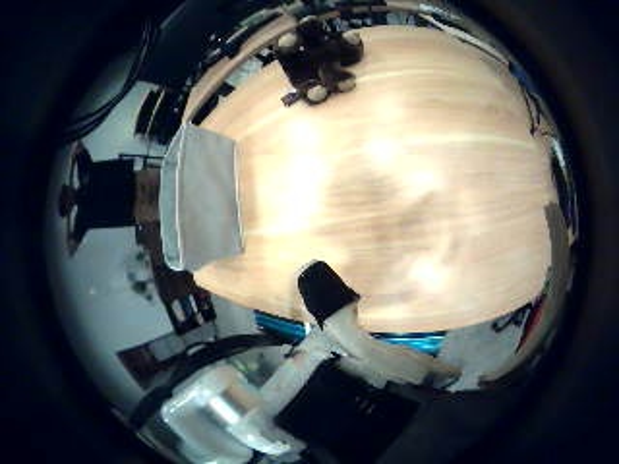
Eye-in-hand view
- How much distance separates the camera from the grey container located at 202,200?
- 26.6 cm
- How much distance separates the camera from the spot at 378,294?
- 21.6 cm
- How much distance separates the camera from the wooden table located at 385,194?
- 20.4 cm
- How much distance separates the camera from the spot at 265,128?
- 30.5 cm
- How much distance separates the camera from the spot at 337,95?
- 22.0 cm
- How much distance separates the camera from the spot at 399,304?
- 19.9 cm
